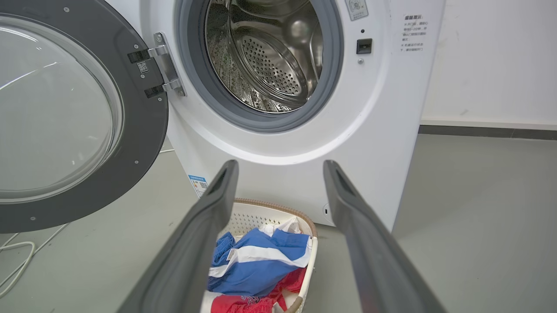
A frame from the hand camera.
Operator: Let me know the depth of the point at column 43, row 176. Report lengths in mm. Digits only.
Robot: 379
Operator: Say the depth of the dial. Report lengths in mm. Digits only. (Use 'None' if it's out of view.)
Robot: None
